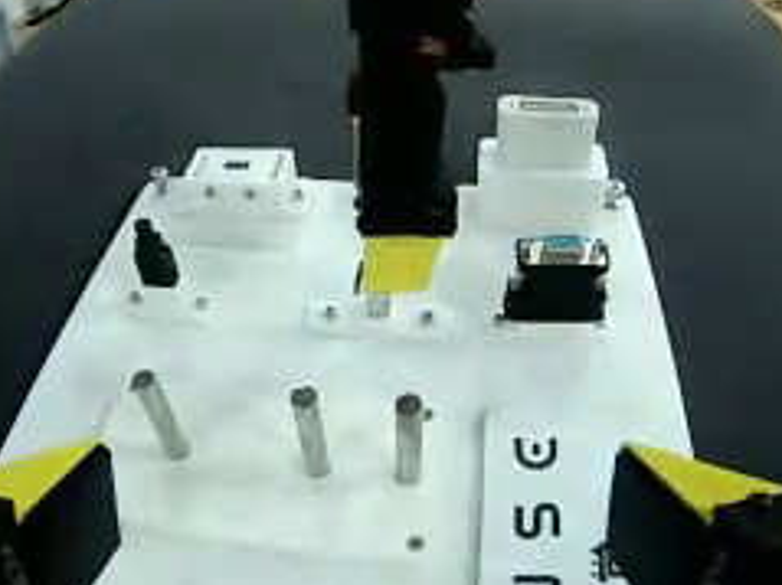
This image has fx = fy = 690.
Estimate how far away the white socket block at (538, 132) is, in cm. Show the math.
Real span ≈ 4.4 cm
Opposite edges: (498, 132), (597, 132)
Span in pixels = 597 - 498 = 99 px
Distance = focal length * real span / span in pixels = 690 * 4.4 / 99 = 30.7 cm
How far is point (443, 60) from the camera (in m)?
0.18
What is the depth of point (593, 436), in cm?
22.3
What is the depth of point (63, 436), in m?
0.23
